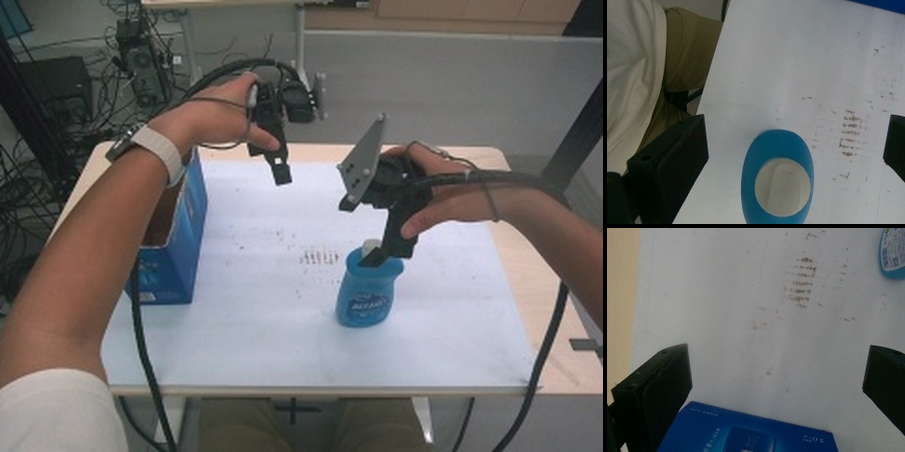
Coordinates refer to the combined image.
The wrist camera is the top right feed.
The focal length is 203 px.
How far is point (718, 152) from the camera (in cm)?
29.9
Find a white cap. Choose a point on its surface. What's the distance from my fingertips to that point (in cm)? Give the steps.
Where the fingertips would meet: at (792, 123), depth ≈ 11.2 cm
White cap: at (782, 185), depth ≈ 10.9 cm
Forward = object depth - fingertip depth = 10.9 - 11.2 = -0.3 cm
Right of the fingertips ≈ -0.5 cm
Down from the fingertips ≈ 3.3 cm
Total distance = √(forward² + right² + down²) = √((-0.3)² + (-0.5)² + 3.3²) = 3.4 cm
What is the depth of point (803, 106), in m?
0.32
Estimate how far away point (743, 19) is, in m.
0.33
